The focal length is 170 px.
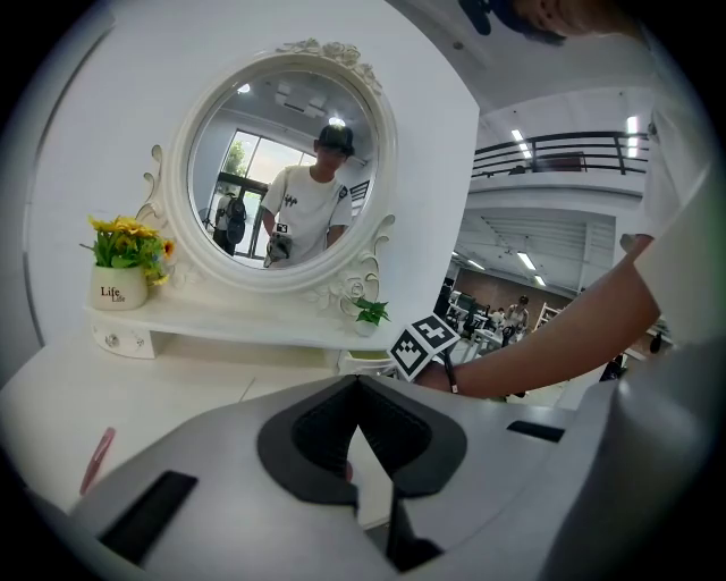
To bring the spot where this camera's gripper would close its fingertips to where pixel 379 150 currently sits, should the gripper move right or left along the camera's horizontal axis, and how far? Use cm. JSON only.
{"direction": "right", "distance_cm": 4.6}

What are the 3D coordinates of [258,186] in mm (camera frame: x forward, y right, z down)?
(328, -237, -243)

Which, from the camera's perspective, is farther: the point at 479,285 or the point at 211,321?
the point at 479,285

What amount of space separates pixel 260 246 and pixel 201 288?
0.168 meters

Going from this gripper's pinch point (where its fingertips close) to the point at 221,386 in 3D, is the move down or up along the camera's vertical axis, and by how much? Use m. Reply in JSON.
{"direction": "down", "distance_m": 0.119}

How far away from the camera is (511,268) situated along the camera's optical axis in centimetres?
416.9

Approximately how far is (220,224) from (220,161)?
0.479ft

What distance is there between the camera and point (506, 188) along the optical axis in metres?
1.789

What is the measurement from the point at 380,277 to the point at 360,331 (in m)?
0.184

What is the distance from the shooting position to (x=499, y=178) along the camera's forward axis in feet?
5.990

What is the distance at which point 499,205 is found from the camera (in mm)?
1929

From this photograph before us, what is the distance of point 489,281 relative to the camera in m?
4.661

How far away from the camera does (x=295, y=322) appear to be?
385 mm

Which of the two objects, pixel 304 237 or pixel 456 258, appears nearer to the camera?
pixel 304 237

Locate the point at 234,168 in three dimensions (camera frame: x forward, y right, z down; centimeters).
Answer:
(28.6, -28.4, -27.8)

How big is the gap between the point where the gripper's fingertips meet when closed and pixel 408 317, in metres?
0.559

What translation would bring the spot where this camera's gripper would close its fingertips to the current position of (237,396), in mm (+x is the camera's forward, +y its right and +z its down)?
(120, -219, 130)

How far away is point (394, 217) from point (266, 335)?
42.1cm

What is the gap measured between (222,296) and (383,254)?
0.433 meters

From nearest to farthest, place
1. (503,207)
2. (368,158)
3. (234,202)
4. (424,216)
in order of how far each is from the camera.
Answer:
(234,202), (368,158), (424,216), (503,207)

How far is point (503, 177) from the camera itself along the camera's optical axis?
5.829 ft

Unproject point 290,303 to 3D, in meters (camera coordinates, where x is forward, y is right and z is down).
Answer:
(0.405, -0.170, 0.032)

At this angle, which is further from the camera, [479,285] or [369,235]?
[479,285]

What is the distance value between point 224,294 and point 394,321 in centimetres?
52.0

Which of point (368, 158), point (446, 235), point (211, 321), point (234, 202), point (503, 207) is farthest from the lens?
point (503, 207)

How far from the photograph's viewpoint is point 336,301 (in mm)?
459

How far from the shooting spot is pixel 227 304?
1.099ft
